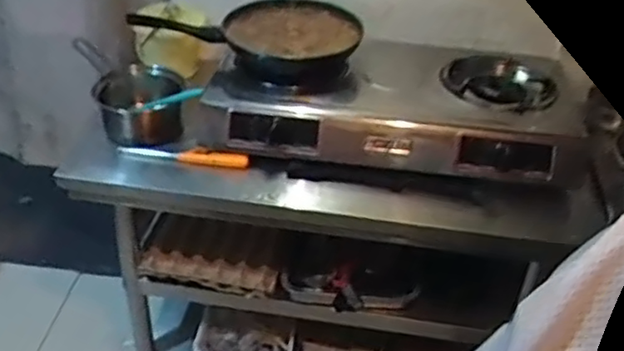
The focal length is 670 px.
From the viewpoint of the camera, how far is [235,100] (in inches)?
47.29

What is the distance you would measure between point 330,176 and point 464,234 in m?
0.248

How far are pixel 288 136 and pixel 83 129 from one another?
515mm

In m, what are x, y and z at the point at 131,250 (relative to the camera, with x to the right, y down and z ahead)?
(-0.363, 0.151, 1.336)

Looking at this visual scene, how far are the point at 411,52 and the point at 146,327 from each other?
33.90 inches

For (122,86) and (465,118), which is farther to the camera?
(122,86)

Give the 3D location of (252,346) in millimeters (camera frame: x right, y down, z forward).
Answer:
(-144, 414, 1613)

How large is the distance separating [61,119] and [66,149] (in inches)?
3.61

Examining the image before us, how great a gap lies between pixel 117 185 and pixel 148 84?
245mm

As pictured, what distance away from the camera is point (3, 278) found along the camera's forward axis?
181.5cm

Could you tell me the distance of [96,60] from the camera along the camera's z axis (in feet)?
4.484

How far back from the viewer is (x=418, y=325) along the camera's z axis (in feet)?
4.374

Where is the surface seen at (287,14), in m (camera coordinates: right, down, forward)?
(-0.048, -0.312, 1.294)

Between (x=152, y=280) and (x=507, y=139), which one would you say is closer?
(x=507, y=139)

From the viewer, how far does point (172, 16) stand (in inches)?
53.53

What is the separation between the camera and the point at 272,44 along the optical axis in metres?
1.272

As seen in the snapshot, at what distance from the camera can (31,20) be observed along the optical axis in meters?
1.422

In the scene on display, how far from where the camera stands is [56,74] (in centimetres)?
136.0

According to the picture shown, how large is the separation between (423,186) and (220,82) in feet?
1.414

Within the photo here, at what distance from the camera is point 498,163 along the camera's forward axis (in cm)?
113.9

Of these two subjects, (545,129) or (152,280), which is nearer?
(545,129)
